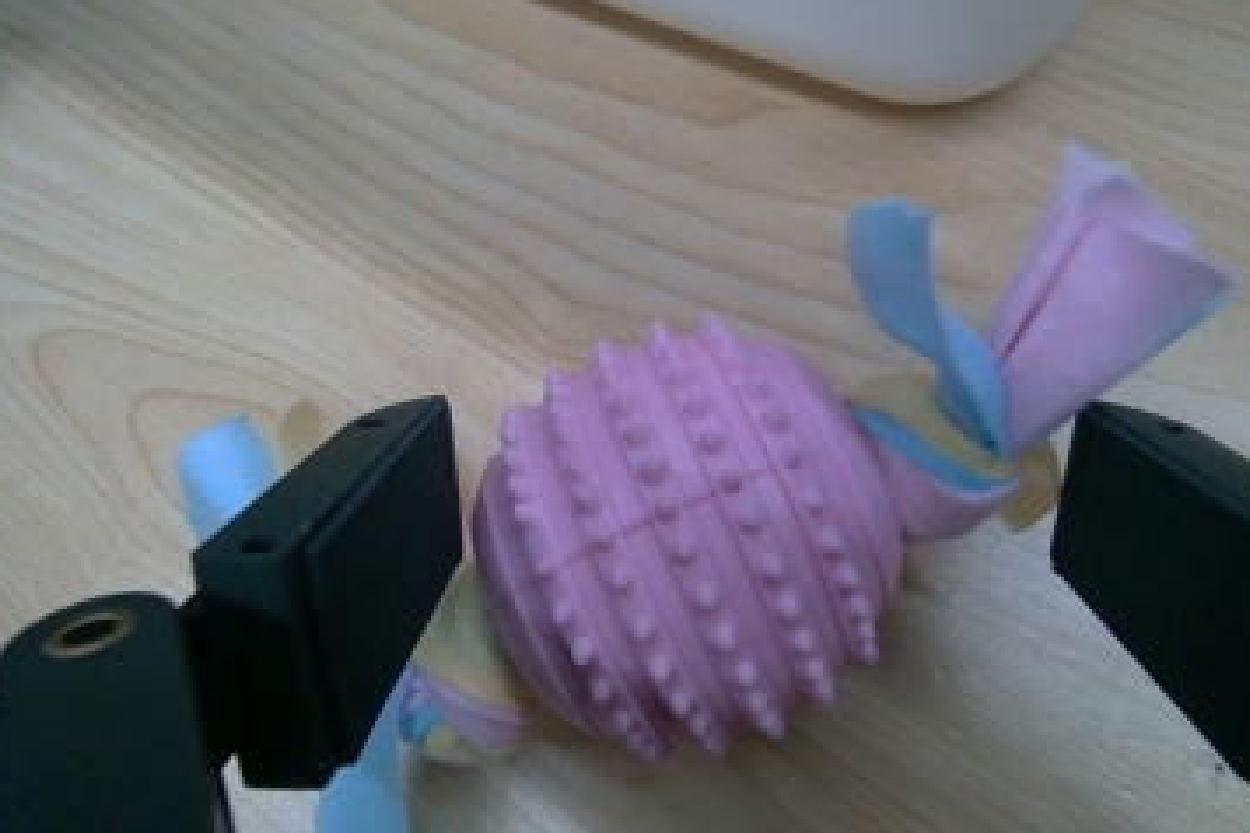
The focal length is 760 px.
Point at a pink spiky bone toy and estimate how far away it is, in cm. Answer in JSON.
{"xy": [709, 495], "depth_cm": 7.3}
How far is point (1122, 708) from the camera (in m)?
0.121
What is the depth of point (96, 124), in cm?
18.2
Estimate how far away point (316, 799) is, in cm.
11.1
